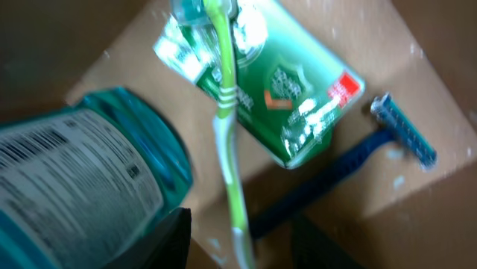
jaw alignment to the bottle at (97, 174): Left 5.2 cm, up 2.0 cm.
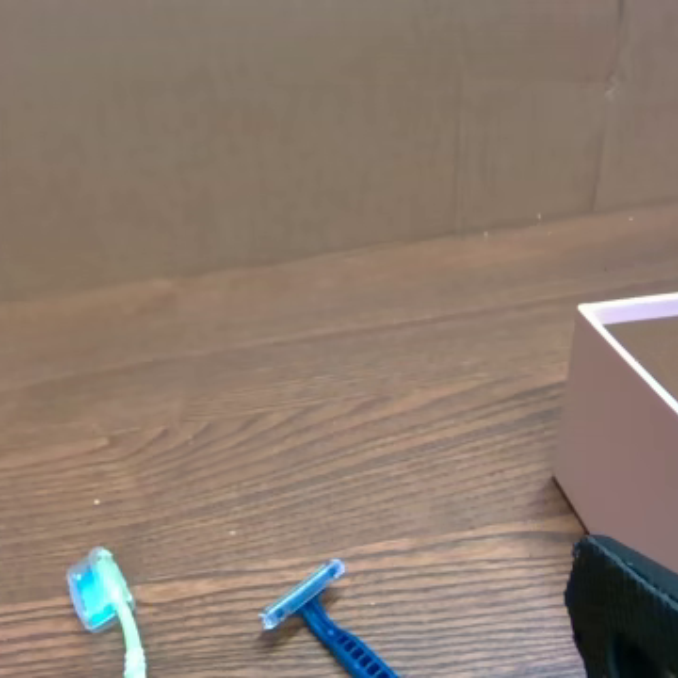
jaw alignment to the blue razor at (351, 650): Right 3.2 cm, down 15.3 cm.
